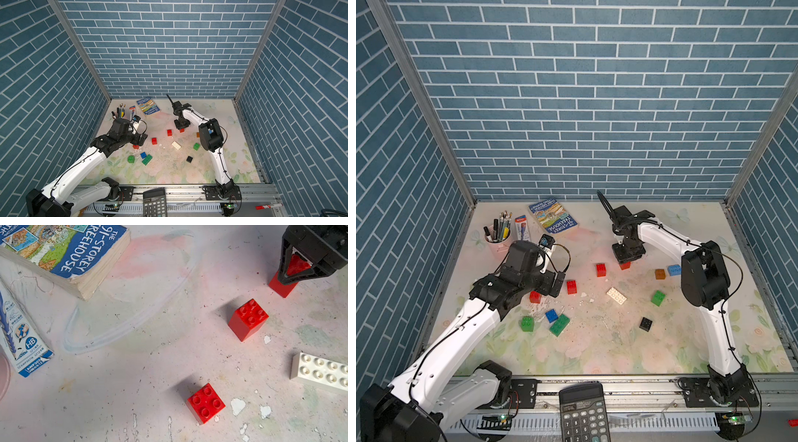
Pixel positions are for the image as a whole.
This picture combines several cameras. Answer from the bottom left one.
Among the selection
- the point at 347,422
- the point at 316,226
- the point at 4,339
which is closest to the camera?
the point at 316,226

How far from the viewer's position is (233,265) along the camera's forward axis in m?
0.356

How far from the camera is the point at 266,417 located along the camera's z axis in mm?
270

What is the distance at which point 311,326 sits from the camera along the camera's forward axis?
0.314 m

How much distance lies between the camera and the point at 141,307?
33.2cm

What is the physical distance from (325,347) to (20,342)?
0.425 m

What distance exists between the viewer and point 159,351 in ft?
1.000

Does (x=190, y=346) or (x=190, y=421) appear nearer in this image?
(x=190, y=421)

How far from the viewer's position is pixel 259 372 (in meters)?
0.291

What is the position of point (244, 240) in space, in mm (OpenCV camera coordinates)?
(118, -143, 374)

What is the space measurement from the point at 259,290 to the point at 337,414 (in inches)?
7.30

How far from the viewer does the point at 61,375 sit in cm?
29.5

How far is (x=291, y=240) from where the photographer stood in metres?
0.228

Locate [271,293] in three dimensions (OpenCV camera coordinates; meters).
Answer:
(0.148, -0.054, 0.335)

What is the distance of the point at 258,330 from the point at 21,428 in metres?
0.342

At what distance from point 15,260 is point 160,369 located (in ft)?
0.938

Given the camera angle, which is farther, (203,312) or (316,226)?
(203,312)
